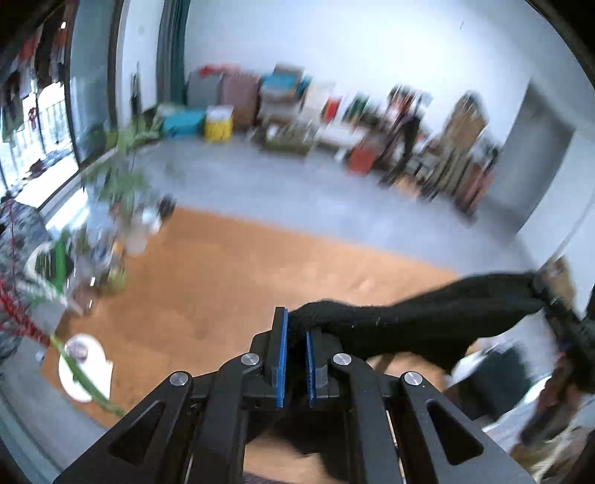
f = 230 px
Please verify whether the lens is less than 0.4 m from point (433, 268).
No.
How do point (435, 168) and point (313, 328) compare, which is closer to the camera?
Point (313, 328).
What is the direct line distance between point (381, 73) and point (342, 131) in m?
0.86 m.
Please report the distance between the lens and point (381, 73). Use m.
1.74 m.
Depth of point (342, 131) from the viewer in m?
2.06 m.
how far away is point (412, 193) from the camera in this shot
Use m.
2.06 m.
What's the length of the vector from point (435, 168) to point (412, 193) in m?
0.44 m.
What distance separates point (308, 156) from the camera in m?
2.11 m.
